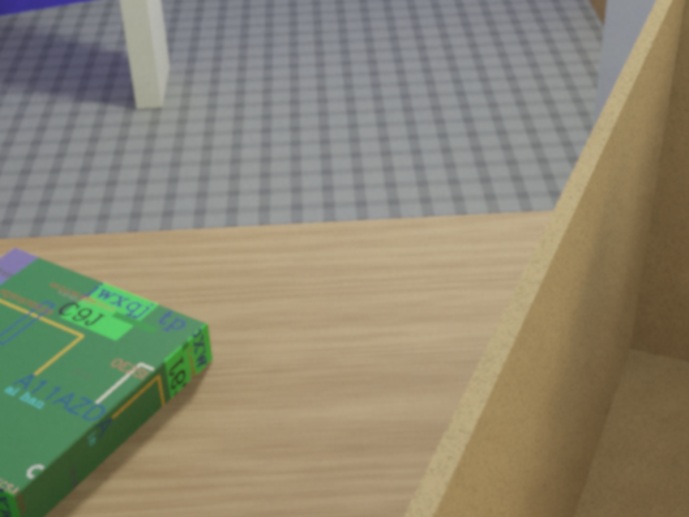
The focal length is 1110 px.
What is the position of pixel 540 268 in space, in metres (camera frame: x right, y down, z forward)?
(0.053, 0.003, 0.299)

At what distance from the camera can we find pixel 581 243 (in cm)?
34.7

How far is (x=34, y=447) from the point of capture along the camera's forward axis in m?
0.52

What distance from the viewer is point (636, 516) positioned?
1.665 ft

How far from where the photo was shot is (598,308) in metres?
0.43

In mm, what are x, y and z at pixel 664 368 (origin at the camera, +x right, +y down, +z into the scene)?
(169, 58, 589)

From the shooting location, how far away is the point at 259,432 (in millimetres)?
562

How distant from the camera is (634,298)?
56.5 centimetres

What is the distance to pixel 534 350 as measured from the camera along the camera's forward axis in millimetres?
306

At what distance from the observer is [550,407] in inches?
14.11

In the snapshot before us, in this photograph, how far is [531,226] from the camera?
27.83 inches
